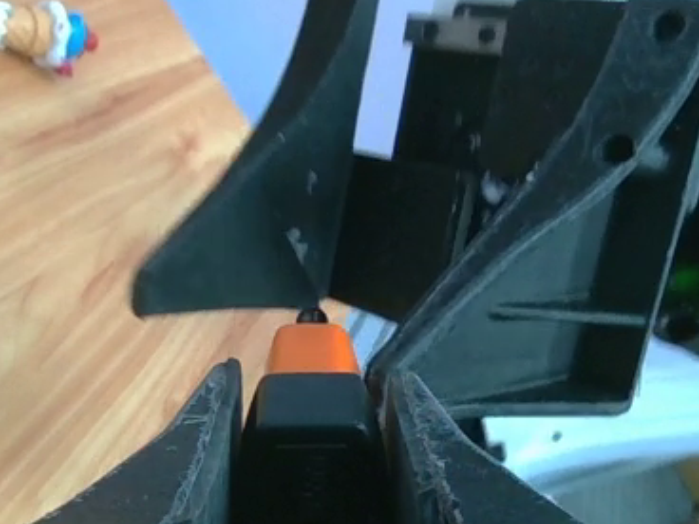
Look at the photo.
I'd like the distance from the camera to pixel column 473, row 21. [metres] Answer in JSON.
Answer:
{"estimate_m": 0.244}
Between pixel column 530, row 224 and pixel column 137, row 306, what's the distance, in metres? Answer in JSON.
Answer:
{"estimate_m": 0.098}
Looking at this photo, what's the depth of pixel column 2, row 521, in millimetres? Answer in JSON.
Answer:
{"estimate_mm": 386}
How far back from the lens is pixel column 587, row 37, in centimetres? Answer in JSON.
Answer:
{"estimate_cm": 21.2}
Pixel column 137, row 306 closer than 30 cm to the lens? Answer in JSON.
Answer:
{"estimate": true}
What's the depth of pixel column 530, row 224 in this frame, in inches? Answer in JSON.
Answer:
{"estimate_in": 7.0}
